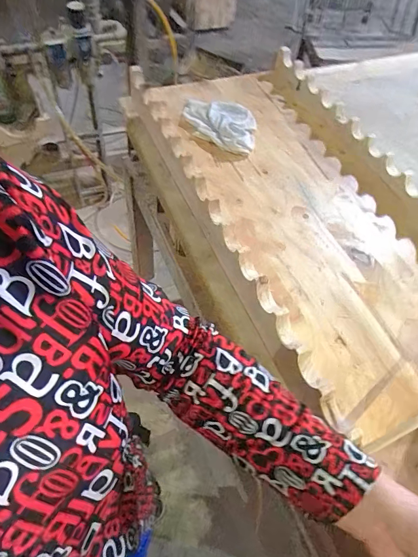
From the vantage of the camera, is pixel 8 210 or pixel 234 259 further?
pixel 234 259

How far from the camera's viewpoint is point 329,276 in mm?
563

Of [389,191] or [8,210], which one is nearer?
[8,210]

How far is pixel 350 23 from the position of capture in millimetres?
2032

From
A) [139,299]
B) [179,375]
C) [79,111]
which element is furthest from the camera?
[79,111]

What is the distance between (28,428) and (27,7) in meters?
1.248

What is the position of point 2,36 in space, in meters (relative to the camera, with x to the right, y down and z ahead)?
(-0.567, -0.667, 1.068)

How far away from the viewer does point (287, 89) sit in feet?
2.620

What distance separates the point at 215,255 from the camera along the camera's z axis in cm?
57.4

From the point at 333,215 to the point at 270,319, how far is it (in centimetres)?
23.3

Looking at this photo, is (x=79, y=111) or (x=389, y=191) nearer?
(x=389, y=191)

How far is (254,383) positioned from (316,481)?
0.288 feet

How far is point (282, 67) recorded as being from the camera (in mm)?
812

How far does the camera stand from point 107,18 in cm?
122.7

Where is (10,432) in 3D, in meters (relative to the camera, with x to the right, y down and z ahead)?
(-0.103, 0.080, 0.200)

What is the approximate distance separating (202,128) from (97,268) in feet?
1.688

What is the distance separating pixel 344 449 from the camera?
1.005 ft

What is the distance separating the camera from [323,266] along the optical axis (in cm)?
57.0

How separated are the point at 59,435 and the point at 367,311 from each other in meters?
0.441

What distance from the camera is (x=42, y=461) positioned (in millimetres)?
211

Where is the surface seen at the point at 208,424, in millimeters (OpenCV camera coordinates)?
(0, 131, 346)

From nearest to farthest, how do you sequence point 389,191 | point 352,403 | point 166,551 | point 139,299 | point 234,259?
point 139,299 < point 352,403 < point 234,259 < point 389,191 < point 166,551

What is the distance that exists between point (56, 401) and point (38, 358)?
28 millimetres
